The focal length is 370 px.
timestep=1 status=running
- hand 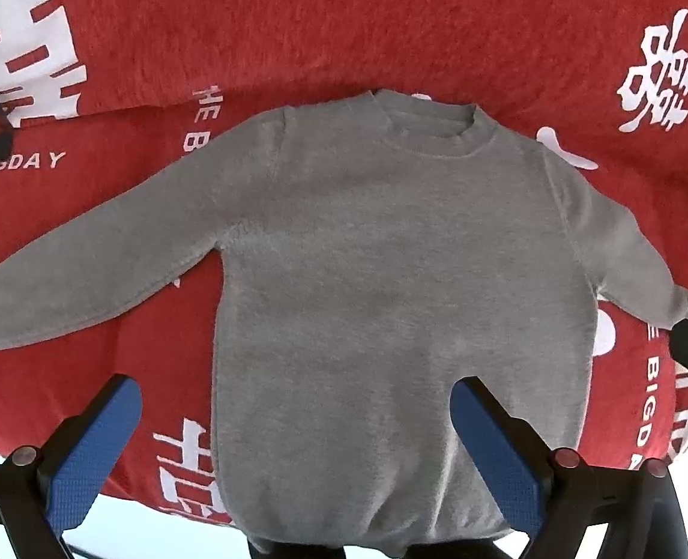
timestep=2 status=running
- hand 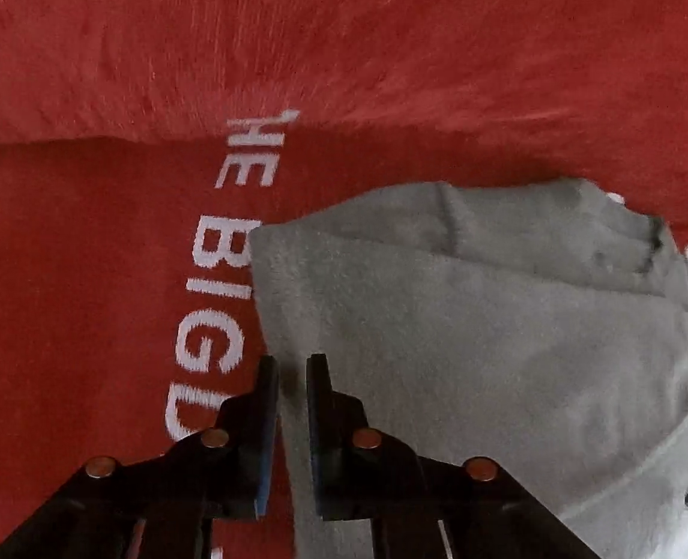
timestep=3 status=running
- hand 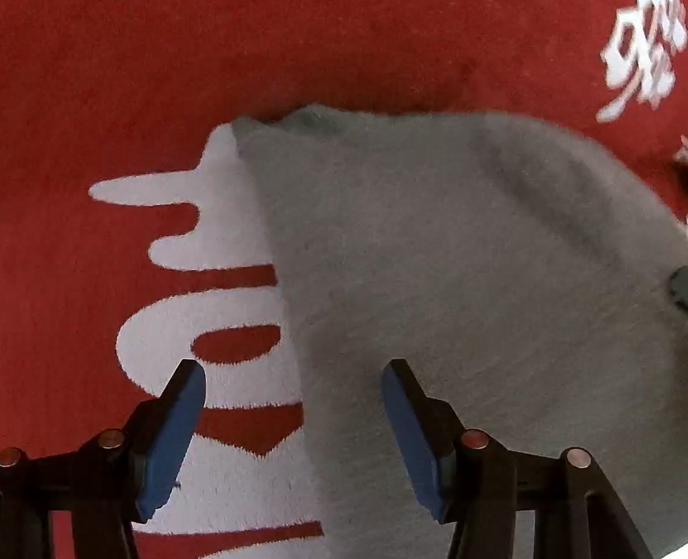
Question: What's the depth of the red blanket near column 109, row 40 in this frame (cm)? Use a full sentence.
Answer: Along the camera's viewing axis, the red blanket near column 109, row 40 is 10.9 centimeters out.

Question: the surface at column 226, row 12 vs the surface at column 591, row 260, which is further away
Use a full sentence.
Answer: Out of the surface at column 226, row 12 and the surface at column 591, row 260, the one further from the camera is the surface at column 591, row 260.

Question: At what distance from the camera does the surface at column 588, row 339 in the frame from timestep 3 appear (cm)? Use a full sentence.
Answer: The distance between the lens and the surface at column 588, row 339 in the frame from timestep 3 is 16.4 centimeters.

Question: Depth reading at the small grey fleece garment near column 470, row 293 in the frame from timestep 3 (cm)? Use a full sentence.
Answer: The depth of the small grey fleece garment near column 470, row 293 in the frame from timestep 3 is 16.9 centimeters.

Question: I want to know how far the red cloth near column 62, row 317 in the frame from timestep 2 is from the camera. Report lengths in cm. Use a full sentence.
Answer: The red cloth near column 62, row 317 in the frame from timestep 2 sits 14.1 centimeters from the camera.

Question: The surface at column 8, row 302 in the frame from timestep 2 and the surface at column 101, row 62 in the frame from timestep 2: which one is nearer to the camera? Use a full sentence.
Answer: Comparing the surface at column 8, row 302 in the frame from timestep 2 and the surface at column 101, row 62 in the frame from timestep 2, the smaller distance from the camera belongs to the surface at column 101, row 62 in the frame from timestep 2.

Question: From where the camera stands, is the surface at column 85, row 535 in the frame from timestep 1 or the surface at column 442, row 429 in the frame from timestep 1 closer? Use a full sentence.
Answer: Between the surface at column 85, row 535 in the frame from timestep 1 and the surface at column 442, row 429 in the frame from timestep 1, the lens is nearest to the surface at column 442, row 429 in the frame from timestep 1.

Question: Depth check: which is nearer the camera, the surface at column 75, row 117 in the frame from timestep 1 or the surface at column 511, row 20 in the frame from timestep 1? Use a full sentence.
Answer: Between the surface at column 75, row 117 in the frame from timestep 1 and the surface at column 511, row 20 in the frame from timestep 1, the one more in the foreground is the surface at column 511, row 20 in the frame from timestep 1.

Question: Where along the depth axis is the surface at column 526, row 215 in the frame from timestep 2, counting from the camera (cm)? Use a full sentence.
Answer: By my estimate, the surface at column 526, row 215 in the frame from timestep 2 is 19.1 centimeters from the camera.

